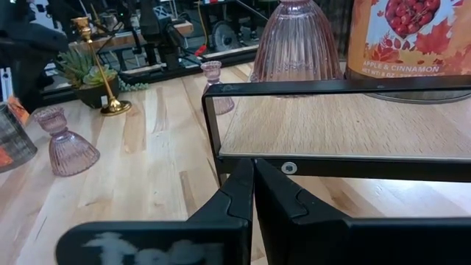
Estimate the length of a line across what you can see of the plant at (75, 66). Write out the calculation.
Physical span ≈ 6.2 cm
Endpoints: (62, 59), (87, 73)
Apparent span = sqrt((87 - 62)^2 + (73 - 59)^2) = 29 px
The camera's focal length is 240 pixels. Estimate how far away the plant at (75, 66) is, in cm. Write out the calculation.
Depth = focal length * physical span / apparent span = 240 * 6.2 / 29 = 51.3 cm
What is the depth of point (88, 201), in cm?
30.6
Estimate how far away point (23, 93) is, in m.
0.347
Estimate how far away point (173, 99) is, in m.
0.566
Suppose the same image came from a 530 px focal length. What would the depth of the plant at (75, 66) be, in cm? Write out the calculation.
Depth = focal length * physical span / apparent span = 530 * 6.2 / 29 = 113.3 cm
